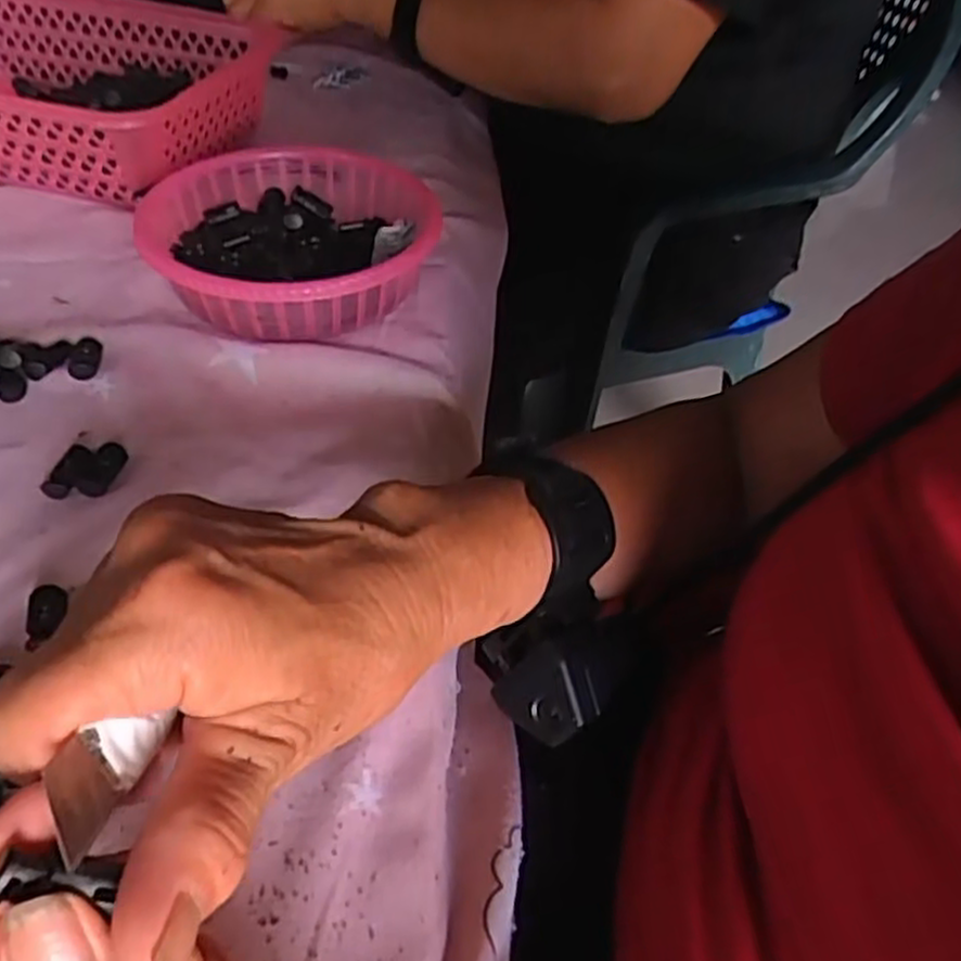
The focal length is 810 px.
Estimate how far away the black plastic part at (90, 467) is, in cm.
38.2
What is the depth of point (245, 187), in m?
0.467
